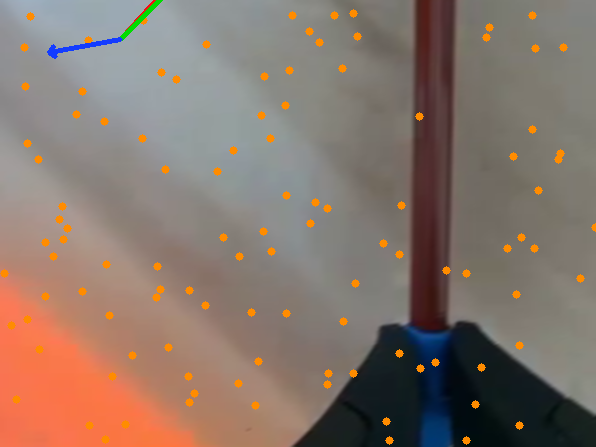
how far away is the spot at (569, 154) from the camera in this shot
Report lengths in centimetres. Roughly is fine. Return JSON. {"answer_cm": 11}
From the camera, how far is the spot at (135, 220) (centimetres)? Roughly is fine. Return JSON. {"answer_cm": 13}
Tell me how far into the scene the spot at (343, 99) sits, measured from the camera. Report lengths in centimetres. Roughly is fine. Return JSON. {"answer_cm": 12}
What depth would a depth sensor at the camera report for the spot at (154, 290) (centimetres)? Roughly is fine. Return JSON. {"answer_cm": 14}
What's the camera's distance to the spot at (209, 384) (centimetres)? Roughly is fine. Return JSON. {"answer_cm": 14}
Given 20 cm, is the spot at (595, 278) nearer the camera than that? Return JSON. {"answer": true}
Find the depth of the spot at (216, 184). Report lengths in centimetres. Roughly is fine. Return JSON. {"answer_cm": 13}
